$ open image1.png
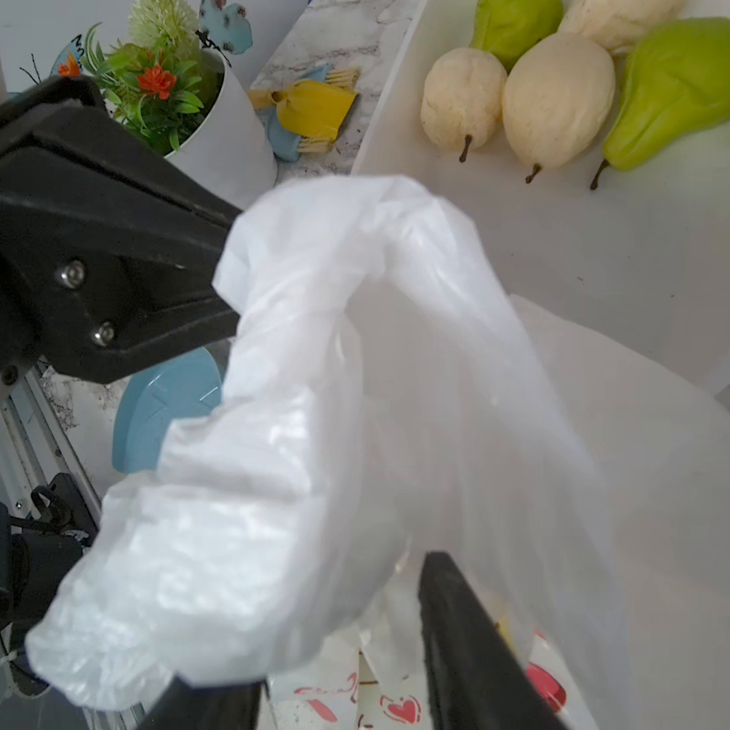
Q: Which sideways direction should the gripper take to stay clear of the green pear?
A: left
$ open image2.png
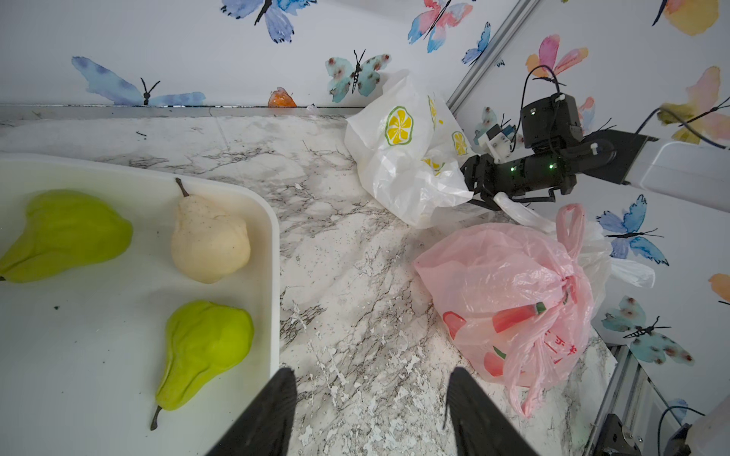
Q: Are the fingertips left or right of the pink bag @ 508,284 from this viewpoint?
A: left
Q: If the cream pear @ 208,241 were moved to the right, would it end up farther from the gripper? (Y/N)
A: N
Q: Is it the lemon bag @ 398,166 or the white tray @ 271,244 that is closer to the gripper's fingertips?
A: the white tray
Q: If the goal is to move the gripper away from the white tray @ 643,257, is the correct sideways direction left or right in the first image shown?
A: left
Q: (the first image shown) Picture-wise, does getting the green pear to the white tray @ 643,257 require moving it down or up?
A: down
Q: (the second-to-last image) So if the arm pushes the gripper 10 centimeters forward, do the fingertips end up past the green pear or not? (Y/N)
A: N
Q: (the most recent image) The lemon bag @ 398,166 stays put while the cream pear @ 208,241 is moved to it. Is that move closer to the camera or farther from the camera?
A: farther
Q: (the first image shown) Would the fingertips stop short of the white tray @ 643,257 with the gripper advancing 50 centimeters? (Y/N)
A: N
